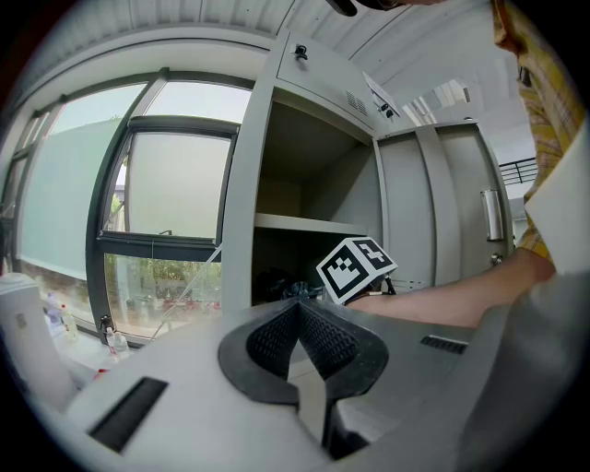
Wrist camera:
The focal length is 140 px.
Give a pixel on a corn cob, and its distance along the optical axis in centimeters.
No corn cob in view, so I can't say.
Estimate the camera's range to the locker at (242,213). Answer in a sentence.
That's 14.0 cm.
